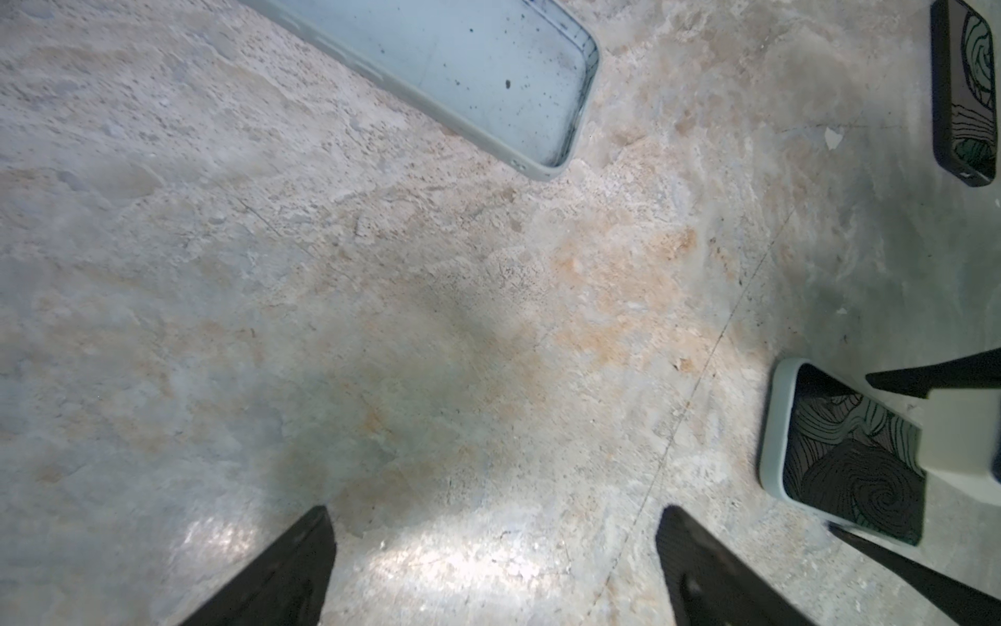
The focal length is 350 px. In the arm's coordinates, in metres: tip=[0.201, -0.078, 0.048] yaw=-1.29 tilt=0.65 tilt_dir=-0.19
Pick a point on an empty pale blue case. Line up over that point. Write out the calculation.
Empty pale blue case: at (476, 71)
Spot straight below the gripper: (451, 475)
Offset right in the picture ≈ 0.009 m
Offset up in the picture ≈ 0.159 m
Picture right, in the arm's axes = (cos(yaw), sin(yaw)) = (cos(-1.29), sin(-1.29)) = (0.277, -0.961)
Picture up, in the arm's axes = (-sin(yaw), cos(yaw)) = (0.961, 0.277)
Move = offset right × picture right + offset up × picture up = 0.009 × (0.277, -0.961) + 0.159 × (0.961, 0.277) = (0.155, 0.035) m
New position = tip + move = (0.201, -0.078) + (0.155, 0.035) = (0.356, -0.043) m
Distance to move = √(0.155² + 0.035²) = 0.159 m
Lined up to begin with (within 0.02 m)? 0.159 ≥ 0.02, so no
